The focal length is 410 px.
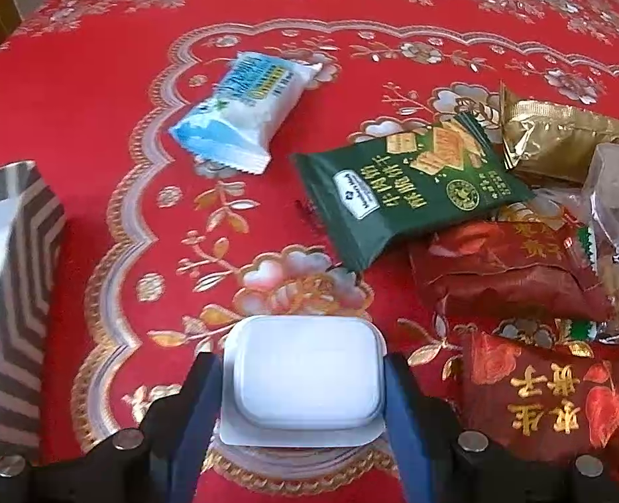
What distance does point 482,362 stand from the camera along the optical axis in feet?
0.406

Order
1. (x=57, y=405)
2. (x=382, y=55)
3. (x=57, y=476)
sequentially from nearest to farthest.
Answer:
(x=57, y=476) → (x=57, y=405) → (x=382, y=55)

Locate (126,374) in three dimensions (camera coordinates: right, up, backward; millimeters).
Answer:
(-65, -43, -130)

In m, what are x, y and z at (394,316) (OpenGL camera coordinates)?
(0.031, -0.023, -0.143)

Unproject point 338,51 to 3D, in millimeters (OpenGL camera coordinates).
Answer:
(19, 125, -233)

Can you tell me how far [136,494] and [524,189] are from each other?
0.572 ft

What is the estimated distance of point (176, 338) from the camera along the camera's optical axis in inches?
5.41

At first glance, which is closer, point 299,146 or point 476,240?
point 476,240

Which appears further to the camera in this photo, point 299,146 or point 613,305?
point 299,146

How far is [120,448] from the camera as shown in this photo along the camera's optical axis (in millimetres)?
70

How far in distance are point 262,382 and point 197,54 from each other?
0.702 ft

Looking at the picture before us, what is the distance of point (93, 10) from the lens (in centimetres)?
29.1

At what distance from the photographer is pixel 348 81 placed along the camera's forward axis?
0.215 m

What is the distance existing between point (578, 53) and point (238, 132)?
305 mm

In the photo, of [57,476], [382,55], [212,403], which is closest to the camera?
[57,476]

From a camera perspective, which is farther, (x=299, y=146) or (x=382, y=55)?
(x=382, y=55)

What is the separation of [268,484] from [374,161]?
122 mm

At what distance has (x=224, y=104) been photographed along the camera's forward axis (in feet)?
0.550

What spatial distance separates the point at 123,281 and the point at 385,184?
10.8cm

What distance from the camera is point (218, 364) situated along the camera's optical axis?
111 mm

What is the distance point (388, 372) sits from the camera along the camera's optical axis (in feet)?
0.350

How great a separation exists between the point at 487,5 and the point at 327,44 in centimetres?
18.3

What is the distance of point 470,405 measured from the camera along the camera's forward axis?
0.116m
